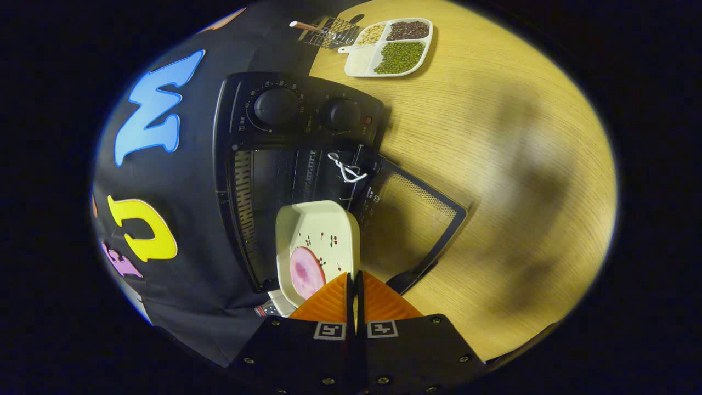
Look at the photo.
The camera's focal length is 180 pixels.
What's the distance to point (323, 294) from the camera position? 10.3 centimeters
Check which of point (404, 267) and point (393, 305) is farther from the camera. point (404, 267)
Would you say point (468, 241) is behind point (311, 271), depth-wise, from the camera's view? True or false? false
